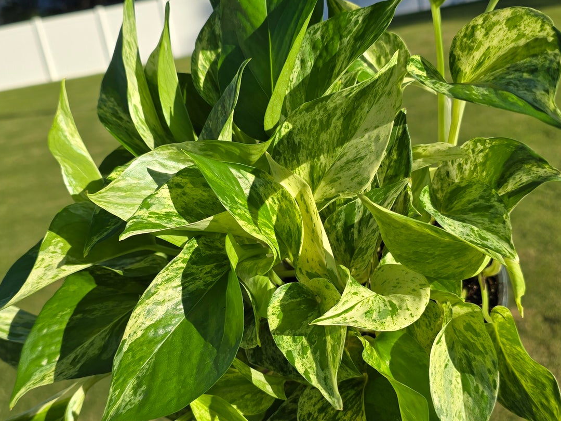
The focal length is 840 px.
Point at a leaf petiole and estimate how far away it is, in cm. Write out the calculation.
Pixel: (441, 69)
Endpoints: (436, 4), (445, 143)
Apparent span = √((445 − 436)² + (143 − 4)²) = 139 px
True span ≈ 8.2 cm
Distance from the camera = focal length × true span ÷ apparent span = 840 × 8.2 ÷ 139 = 49.6 cm
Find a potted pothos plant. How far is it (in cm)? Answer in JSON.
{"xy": [285, 249], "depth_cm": 42.3}
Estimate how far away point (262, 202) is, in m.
0.40
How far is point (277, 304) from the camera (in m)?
0.41
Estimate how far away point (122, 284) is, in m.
0.47
